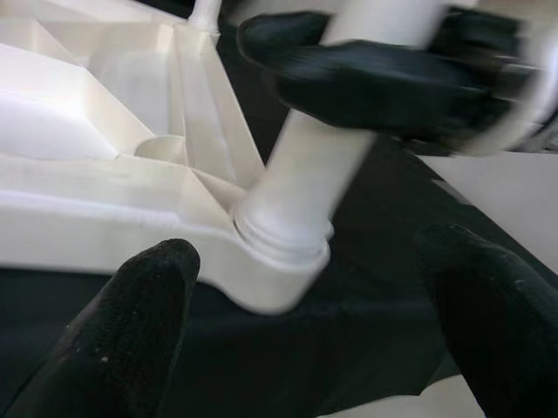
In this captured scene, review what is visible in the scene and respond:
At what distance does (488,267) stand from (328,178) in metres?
0.099

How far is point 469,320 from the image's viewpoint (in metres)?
0.074

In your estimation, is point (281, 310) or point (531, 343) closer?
point (531, 343)

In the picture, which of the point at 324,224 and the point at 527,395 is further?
the point at 324,224

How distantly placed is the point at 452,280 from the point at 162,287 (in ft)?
0.210

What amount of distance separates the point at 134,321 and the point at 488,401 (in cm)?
6.8

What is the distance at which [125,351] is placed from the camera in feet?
0.197

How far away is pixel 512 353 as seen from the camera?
0.208ft

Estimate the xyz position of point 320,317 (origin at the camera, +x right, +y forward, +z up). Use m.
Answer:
(0.025, 0.215, -0.066)

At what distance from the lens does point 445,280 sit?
82 mm

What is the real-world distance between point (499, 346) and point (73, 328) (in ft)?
0.257

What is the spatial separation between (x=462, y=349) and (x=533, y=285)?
0.77 inches

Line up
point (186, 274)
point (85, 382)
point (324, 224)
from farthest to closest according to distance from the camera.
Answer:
point (324, 224), point (186, 274), point (85, 382)

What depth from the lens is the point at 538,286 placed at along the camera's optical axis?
0.214 ft

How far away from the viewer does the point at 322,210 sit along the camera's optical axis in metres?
0.180

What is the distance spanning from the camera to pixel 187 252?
93mm

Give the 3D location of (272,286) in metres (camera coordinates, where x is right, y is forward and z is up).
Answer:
(-0.004, 0.192, -0.041)

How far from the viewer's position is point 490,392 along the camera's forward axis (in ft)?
0.218

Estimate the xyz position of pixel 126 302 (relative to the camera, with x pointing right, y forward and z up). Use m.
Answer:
(-0.028, 0.066, -0.017)

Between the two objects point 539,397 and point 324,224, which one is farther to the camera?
point 324,224

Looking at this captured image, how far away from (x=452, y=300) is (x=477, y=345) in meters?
0.011

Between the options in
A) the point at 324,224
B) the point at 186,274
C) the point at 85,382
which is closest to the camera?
the point at 85,382

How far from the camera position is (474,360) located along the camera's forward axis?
71 mm
